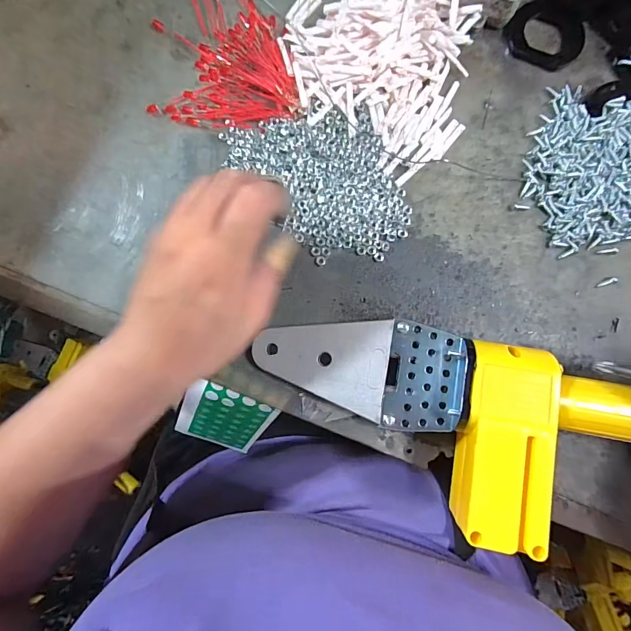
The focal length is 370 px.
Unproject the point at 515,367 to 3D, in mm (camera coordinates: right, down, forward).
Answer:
(115, 30, 213)

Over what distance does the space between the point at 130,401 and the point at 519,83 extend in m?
0.359

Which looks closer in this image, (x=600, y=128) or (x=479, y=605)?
(x=479, y=605)

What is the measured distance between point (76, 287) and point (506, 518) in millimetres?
314

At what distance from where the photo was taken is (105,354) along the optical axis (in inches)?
8.60

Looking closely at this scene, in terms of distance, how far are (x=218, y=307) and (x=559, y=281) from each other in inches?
9.56

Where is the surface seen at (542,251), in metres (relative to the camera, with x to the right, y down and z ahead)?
(0.170, -0.048, 0.272)

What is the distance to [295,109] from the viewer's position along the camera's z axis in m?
0.276

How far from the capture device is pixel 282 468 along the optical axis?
0.323 m

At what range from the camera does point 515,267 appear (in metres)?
0.271

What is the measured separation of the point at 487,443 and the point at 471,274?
120 millimetres

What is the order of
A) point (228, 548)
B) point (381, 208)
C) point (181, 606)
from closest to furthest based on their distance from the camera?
point (181, 606), point (228, 548), point (381, 208)

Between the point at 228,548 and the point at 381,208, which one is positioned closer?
the point at 228,548

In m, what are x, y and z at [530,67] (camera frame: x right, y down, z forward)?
(0.170, -0.196, 0.285)

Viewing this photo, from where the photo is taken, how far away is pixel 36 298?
27.6 cm

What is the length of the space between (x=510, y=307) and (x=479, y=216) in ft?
0.236

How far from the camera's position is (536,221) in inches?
10.79

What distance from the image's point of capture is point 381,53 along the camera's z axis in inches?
10.48

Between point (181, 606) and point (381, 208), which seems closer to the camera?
point (181, 606)

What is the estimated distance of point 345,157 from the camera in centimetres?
27.3

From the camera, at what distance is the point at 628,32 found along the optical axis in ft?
0.912

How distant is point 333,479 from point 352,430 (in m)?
0.072

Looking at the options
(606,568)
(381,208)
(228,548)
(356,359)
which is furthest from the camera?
(606,568)
